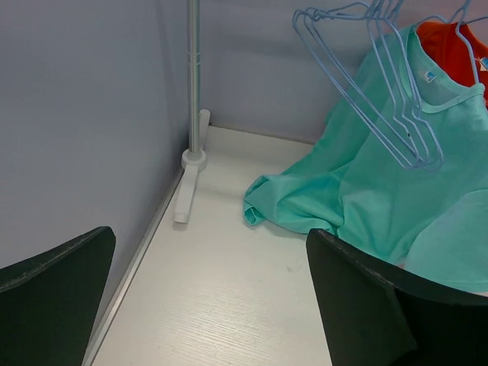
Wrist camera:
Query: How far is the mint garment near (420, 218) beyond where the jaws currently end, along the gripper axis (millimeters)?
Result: About 196 mm.
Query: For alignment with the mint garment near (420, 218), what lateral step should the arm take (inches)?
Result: Right 11.9 in.
